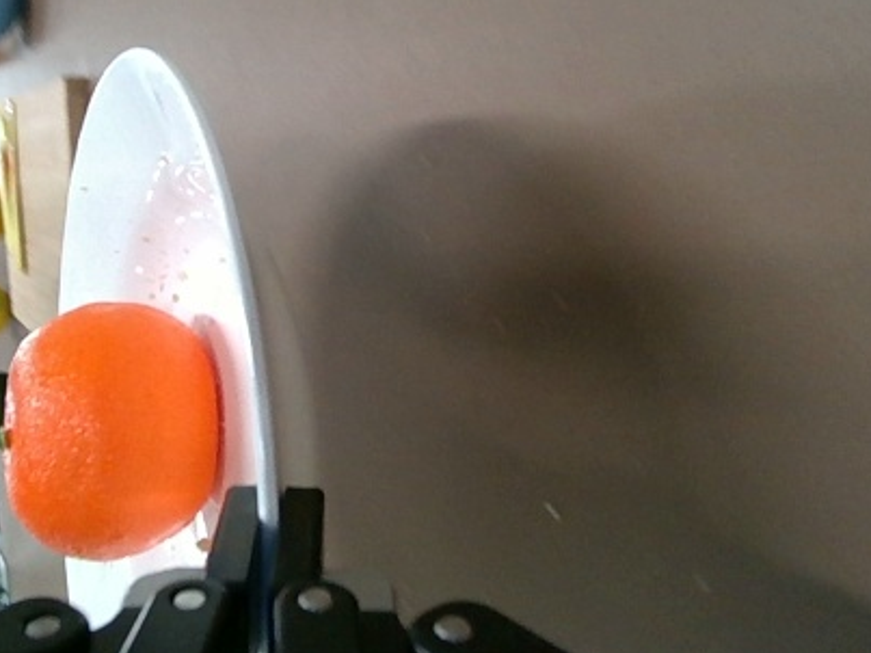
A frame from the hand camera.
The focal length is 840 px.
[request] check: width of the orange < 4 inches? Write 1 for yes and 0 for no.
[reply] 1
